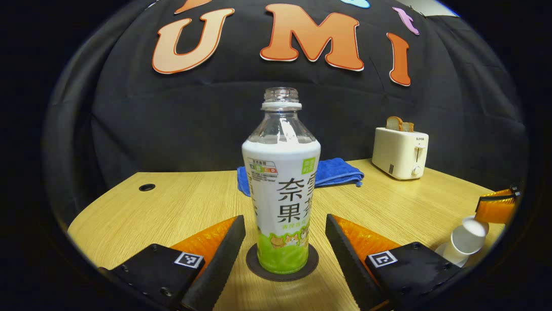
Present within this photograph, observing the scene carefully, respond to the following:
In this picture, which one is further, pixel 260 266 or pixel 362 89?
pixel 362 89

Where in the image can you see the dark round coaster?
(282, 277)

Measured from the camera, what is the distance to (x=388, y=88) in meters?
0.499

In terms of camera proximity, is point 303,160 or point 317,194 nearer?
point 303,160

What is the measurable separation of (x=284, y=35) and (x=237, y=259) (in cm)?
65.0

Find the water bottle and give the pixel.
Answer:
(282, 188)

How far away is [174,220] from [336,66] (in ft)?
2.188

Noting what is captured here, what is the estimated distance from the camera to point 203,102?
1.480ft

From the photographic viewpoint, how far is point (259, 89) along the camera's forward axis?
460 millimetres

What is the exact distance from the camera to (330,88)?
484 millimetres

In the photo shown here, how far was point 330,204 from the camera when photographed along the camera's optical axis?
0.318 meters

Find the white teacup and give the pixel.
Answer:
[466,240]

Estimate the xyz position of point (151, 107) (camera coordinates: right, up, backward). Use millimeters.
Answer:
(-432, 183, -415)

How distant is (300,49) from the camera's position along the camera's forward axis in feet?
1.372

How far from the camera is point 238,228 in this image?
13.1cm

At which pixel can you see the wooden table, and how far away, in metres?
(161, 205), 0.298 metres

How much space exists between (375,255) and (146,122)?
0.661 m

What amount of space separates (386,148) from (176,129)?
0.709 m

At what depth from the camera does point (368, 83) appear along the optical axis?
0.486m

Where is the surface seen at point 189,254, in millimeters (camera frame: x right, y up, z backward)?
(-54, -69, -71)

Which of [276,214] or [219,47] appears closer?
[276,214]
